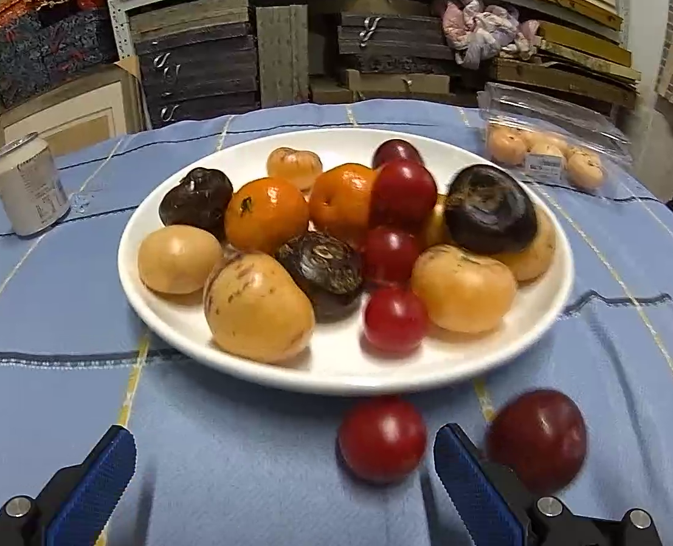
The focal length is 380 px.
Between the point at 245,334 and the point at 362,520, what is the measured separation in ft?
0.256

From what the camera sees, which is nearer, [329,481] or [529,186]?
[329,481]

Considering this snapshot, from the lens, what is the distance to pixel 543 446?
97mm

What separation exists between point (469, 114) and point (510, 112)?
0.148 meters

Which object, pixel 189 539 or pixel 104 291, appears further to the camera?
pixel 104 291

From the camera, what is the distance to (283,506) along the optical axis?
0.113m

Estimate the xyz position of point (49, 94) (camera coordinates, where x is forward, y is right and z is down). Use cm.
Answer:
(90.1, -94.4, -67.1)

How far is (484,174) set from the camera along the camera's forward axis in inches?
6.51

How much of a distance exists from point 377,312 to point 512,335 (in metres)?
0.059

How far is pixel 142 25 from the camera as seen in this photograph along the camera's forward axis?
0.919 meters

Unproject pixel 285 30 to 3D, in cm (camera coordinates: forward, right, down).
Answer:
(103.7, -13.5, -80.8)

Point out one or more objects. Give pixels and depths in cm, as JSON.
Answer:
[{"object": "white plate", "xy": [552, 298], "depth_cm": 15.0}, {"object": "can", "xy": [29, 186], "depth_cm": 24.3}]

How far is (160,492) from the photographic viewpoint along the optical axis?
11.2cm

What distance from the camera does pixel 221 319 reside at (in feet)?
0.404

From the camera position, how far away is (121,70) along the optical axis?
3.046 ft

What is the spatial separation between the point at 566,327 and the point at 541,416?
103 mm

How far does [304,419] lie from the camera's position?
14.1 centimetres

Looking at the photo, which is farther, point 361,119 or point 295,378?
point 361,119
